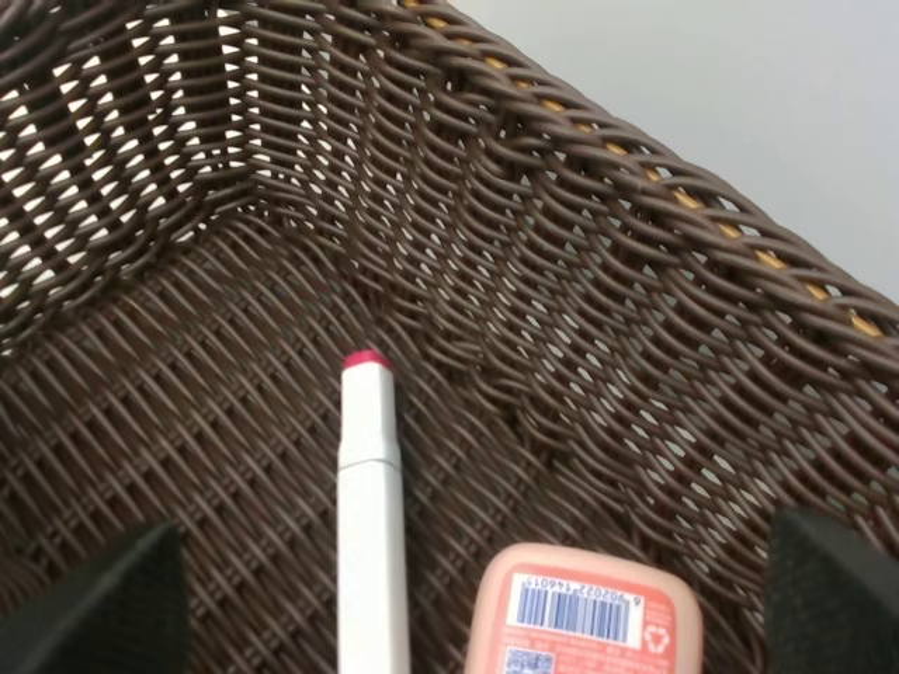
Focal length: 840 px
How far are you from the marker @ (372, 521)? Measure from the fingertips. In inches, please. 4.3
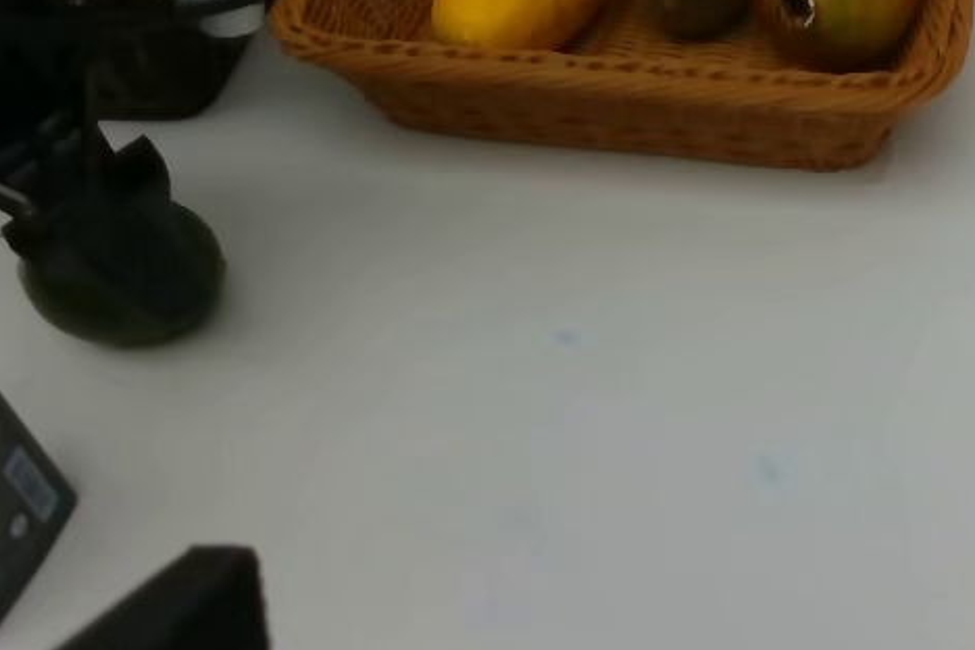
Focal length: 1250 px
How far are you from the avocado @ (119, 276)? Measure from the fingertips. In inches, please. 16.1
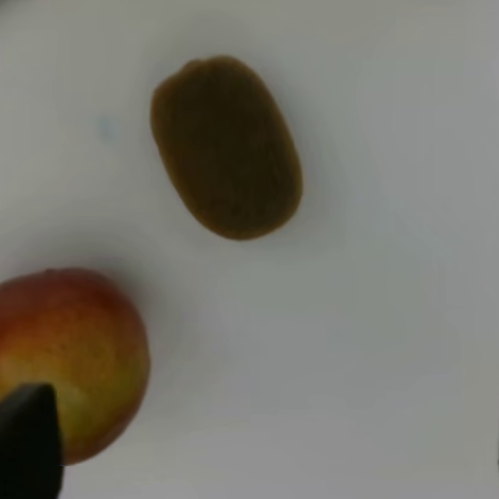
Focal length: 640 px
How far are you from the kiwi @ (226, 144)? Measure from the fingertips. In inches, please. 6.3
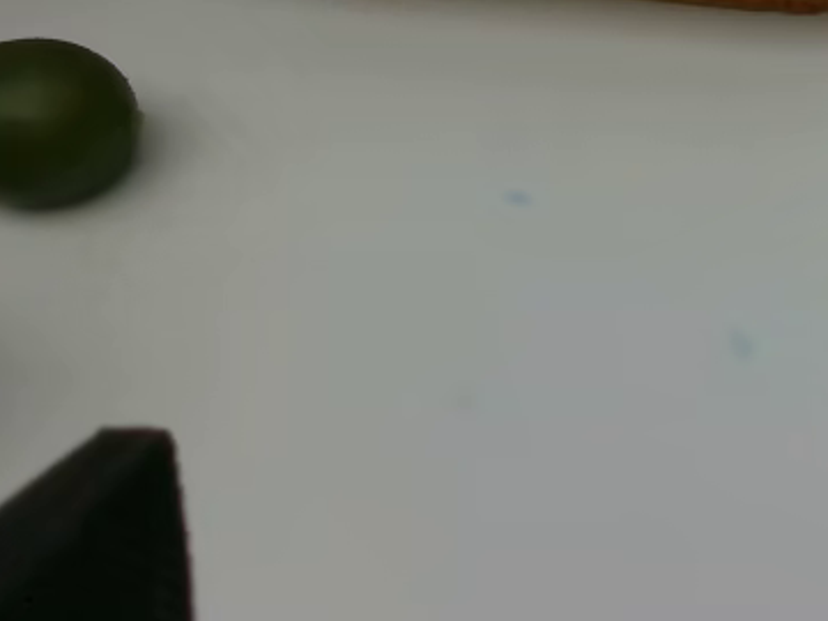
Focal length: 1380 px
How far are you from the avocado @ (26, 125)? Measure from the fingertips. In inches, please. 16.6
